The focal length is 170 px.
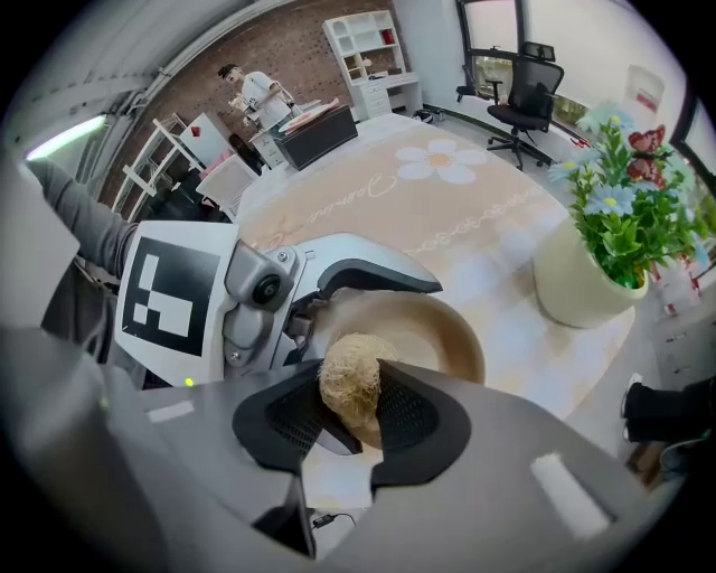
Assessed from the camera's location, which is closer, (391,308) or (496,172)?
(391,308)

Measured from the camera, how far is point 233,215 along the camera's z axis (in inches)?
56.18

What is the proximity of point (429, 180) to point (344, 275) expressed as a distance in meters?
0.235

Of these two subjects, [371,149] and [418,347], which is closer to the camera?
[418,347]

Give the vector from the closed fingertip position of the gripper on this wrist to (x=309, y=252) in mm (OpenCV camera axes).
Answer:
(-25, -71, 7)

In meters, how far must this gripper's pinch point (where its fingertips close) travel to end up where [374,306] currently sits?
0.051

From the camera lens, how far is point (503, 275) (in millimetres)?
151

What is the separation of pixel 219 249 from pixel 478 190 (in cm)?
31.2

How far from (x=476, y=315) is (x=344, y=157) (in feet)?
1.399

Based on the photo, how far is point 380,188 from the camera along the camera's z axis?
0.269 meters

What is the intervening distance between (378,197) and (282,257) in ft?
0.716

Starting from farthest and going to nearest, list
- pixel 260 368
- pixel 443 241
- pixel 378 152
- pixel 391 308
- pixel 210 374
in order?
pixel 378 152 → pixel 443 241 → pixel 391 308 → pixel 260 368 → pixel 210 374

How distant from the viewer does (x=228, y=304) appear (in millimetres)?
76

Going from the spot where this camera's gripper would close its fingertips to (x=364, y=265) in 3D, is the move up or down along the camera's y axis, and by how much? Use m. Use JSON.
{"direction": "up", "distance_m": 0.062}

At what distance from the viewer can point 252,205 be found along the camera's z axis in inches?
16.16

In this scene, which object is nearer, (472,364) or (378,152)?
(472,364)

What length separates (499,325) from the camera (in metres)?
0.134

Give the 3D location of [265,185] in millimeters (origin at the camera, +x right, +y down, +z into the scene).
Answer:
(-274, -284, 442)

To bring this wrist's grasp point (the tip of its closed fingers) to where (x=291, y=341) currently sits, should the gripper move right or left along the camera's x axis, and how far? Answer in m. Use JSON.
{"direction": "left", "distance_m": 0.034}

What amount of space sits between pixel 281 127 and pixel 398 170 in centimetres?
38.1

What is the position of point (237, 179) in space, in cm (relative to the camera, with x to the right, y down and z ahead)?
(-103.2, -86.4, 117.9)

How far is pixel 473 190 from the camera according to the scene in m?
0.210

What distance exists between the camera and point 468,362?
10.4 centimetres

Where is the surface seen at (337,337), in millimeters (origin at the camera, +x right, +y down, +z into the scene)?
(-16, 49, 137)

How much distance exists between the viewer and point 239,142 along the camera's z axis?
202.8 centimetres

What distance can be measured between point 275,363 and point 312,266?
6.8 cm

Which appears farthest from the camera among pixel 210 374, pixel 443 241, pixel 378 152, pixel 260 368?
pixel 378 152
